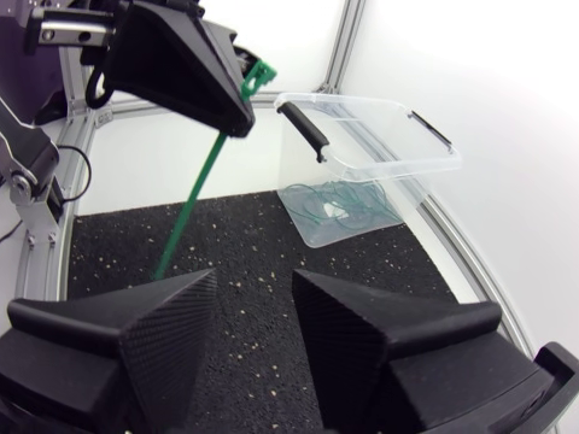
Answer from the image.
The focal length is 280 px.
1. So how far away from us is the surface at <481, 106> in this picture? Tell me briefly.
Its depth is about 0.414 m.
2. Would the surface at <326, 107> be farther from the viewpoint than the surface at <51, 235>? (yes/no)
Yes.
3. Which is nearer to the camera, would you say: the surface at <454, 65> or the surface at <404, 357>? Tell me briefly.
It's the surface at <404, 357>.
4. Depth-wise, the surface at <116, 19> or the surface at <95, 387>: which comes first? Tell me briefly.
The surface at <95, 387>, it seems.
